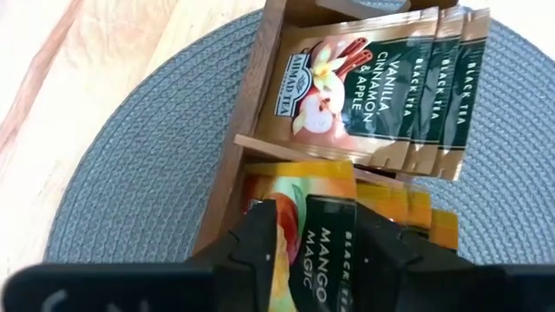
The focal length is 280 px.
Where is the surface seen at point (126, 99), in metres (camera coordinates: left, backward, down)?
(0.086, -0.158, -0.033)

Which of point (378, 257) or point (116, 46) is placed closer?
point (378, 257)

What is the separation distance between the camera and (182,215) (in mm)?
156

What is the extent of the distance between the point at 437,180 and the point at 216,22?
16.4cm

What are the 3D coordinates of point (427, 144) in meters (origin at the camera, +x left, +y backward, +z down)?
(-0.057, -0.107, -0.005)

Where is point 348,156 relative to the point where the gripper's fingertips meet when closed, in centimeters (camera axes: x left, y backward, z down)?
(-1.8, -0.9, -1.9)

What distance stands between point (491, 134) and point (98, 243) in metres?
0.242

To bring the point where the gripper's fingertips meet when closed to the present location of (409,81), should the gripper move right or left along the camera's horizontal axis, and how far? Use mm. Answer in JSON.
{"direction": "right", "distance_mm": 42}

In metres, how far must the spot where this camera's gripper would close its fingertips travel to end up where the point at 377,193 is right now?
0.029

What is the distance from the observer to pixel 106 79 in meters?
0.158

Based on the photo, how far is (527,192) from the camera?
17.7 cm

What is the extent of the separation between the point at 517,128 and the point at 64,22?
283 mm

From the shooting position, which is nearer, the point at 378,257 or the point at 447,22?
the point at 378,257

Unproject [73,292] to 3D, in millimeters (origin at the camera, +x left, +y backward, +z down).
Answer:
(27, -36, 18)

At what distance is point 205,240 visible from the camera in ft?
0.406

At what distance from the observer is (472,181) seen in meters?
0.174

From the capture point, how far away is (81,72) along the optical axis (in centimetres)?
15.7

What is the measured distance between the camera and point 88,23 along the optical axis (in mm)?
159

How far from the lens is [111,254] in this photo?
151 mm

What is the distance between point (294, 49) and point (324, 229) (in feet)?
0.297

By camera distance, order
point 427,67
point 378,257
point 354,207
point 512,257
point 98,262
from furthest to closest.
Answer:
point 512,257 > point 98,262 > point 427,67 > point 354,207 > point 378,257

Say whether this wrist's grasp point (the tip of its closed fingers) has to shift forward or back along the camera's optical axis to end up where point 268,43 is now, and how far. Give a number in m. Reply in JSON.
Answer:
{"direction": "forward", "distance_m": 0.022}

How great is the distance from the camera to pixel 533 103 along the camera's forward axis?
182 millimetres

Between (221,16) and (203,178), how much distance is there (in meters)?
0.098

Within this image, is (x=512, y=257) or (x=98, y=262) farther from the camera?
(x=512, y=257)

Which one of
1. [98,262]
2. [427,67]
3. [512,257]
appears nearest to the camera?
[427,67]

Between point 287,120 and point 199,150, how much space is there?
5.7 centimetres
